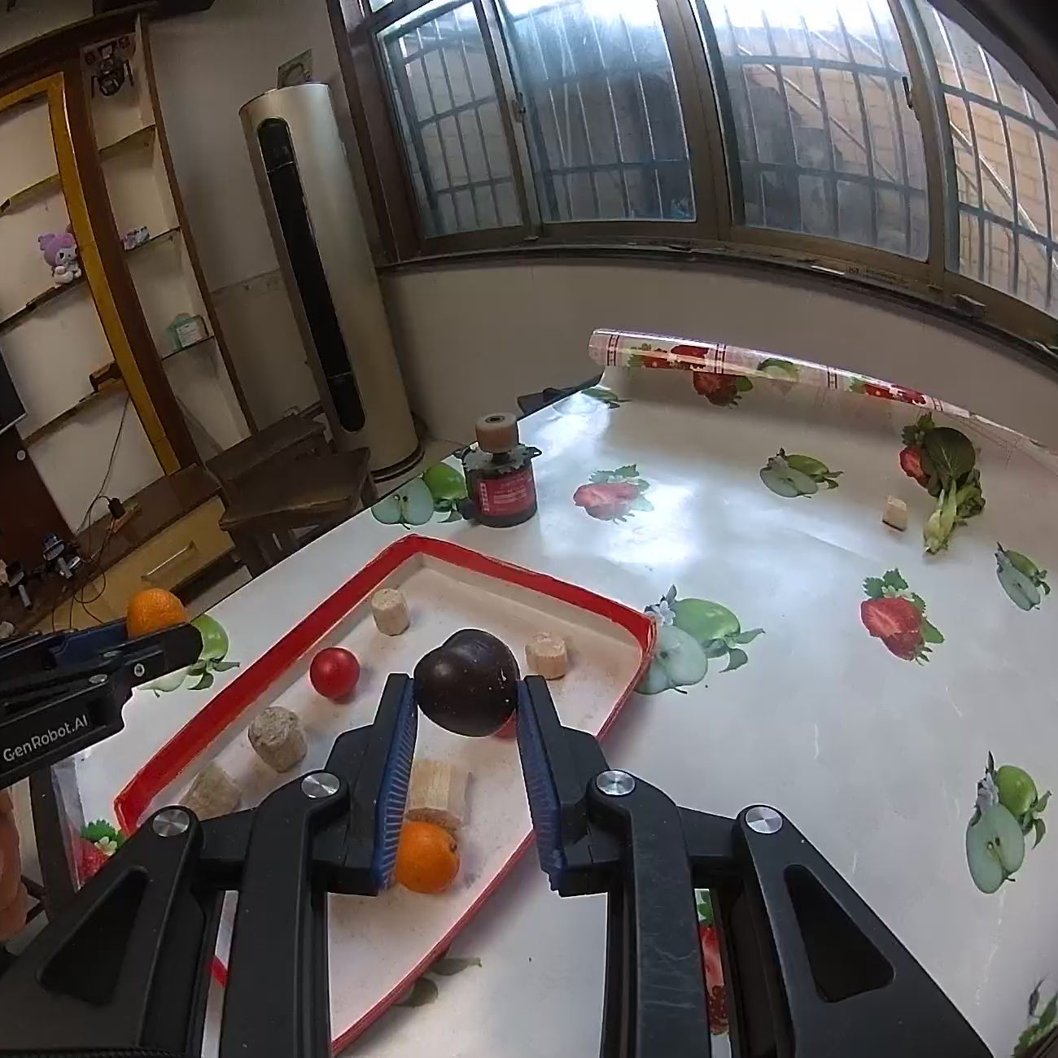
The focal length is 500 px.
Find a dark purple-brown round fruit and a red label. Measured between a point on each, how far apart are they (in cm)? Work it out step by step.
Dark purple-brown round fruit: pixel (465, 684), depth: about 11.9 cm
Red label: pixel (510, 494), depth: about 40.4 cm
Gap across the image: about 9.2 cm
Depth gap = 40.4 - 11.9 = 28.5 cm
Distance = sqrt(gap across the image^2 + depth gap^2) = sqrt(9.2^2 + 28.5^2) = 29.9 cm
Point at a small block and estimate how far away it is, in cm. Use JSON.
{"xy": [889, 512], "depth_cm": 31.7}
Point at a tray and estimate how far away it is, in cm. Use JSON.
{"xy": [388, 938], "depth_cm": 18.6}
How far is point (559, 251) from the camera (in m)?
1.299
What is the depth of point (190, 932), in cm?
4.8
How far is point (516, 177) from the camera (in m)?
1.302
